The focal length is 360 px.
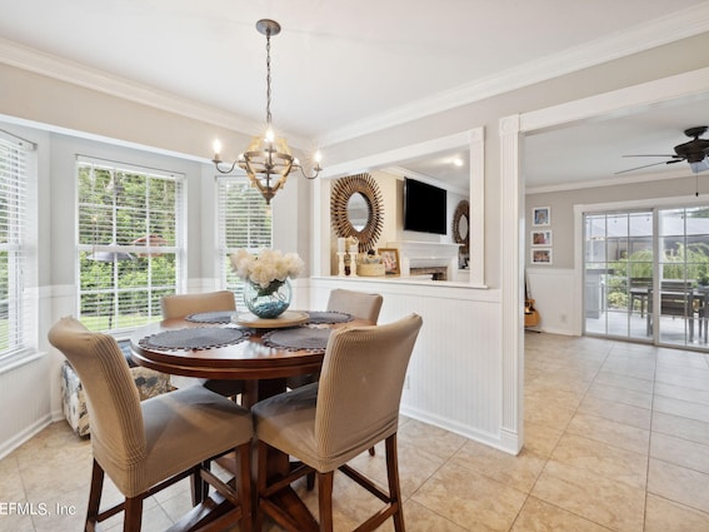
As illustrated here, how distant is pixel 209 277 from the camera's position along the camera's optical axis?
367 cm

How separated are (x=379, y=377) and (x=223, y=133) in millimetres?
2571

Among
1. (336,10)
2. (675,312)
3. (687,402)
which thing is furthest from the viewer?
(675,312)

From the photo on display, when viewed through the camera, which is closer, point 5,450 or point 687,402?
point 5,450

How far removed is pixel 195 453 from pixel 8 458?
1.79 metres

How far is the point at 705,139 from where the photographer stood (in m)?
3.60

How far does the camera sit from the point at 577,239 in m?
5.92

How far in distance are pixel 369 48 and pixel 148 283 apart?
109 inches

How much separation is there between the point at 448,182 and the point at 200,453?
530cm

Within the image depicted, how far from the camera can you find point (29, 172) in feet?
8.22

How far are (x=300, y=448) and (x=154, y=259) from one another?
8.88 ft

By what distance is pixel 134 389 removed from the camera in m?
1.23

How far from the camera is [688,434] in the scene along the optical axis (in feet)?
8.84

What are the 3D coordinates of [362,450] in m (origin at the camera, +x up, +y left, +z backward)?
(-0.76, -0.03, -1.48)

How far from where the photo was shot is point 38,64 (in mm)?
2062

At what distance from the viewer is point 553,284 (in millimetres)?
6125

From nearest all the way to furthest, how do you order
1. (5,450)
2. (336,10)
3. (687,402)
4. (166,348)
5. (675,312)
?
(166,348) < (336,10) < (5,450) < (687,402) < (675,312)

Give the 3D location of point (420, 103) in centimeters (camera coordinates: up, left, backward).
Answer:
(126, -51, -279)

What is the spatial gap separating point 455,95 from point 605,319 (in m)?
4.92

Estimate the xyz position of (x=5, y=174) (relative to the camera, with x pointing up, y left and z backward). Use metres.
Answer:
(0.63, 2.39, -2.33)

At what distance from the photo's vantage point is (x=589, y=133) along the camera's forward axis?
3.66 meters

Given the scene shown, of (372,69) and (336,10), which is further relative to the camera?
(372,69)

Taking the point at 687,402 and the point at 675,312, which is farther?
the point at 675,312
